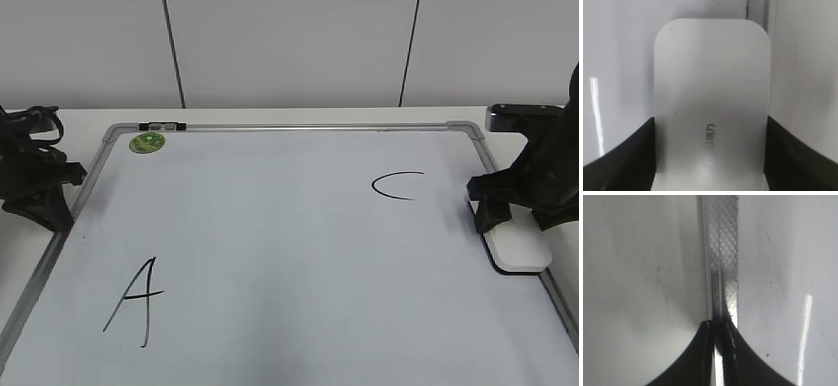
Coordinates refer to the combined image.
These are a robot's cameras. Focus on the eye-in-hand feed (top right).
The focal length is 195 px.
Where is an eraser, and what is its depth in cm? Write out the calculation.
Position in the image: (711, 103)
Edge pixels: (655, 104), (767, 106)
Span in the image = √((767 − 655)² + (106 − 104)²) = 112 px
Actual span ≈ 6.0 cm
Distance = focal length × actual span ÷ span in the image = 195 × 6.0 ÷ 112 = 10.4 cm
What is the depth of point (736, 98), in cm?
10.5
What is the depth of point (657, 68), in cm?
10.4
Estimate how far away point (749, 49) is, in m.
0.102
